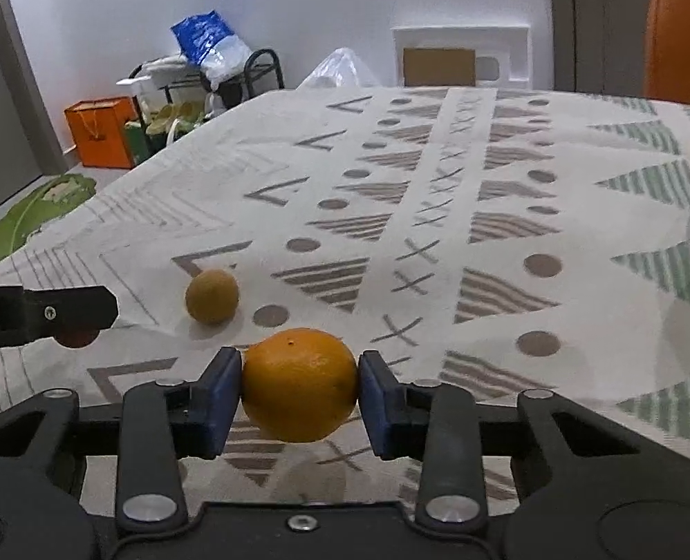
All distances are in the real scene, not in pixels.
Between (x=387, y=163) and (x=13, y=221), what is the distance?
2364 millimetres

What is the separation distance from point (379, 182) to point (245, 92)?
1.68m

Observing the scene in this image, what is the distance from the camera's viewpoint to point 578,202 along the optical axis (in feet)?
0.91

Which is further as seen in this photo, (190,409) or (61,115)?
(61,115)

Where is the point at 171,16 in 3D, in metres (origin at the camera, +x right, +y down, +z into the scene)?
(-0.706, -1.084, 1.846)

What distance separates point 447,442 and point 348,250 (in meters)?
0.19

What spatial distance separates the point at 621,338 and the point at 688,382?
0.04 m

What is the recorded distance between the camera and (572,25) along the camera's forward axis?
1334 millimetres

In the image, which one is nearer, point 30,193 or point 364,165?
point 364,165

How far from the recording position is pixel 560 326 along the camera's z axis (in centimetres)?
21.2

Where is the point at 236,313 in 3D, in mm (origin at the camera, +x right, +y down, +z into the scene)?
(-54, 17, 254)

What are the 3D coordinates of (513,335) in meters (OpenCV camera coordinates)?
(0.073, 0.025, 0.214)

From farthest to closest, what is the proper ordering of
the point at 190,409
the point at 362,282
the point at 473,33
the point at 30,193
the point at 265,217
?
the point at 30,193
the point at 473,33
the point at 265,217
the point at 362,282
the point at 190,409

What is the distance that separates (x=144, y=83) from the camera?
1.81 metres

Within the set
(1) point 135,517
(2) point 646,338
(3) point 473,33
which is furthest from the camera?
(3) point 473,33

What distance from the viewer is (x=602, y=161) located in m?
0.31

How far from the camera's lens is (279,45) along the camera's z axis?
177.1 cm

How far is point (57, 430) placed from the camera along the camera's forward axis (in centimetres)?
7.2

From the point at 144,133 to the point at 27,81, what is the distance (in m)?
0.85

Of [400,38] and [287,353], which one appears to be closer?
[287,353]

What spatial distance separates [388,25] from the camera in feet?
5.17

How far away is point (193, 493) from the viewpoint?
0.17m

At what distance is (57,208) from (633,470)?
97.55 inches
